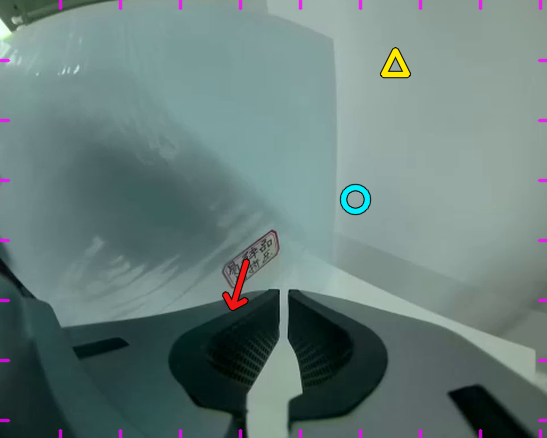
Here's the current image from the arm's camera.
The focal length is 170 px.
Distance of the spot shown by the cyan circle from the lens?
approximately 0.409 metres
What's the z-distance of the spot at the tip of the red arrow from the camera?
approximately 0.087 metres
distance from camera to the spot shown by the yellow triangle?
approximately 0.186 metres
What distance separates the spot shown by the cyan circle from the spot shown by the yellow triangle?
approximately 0.318 metres
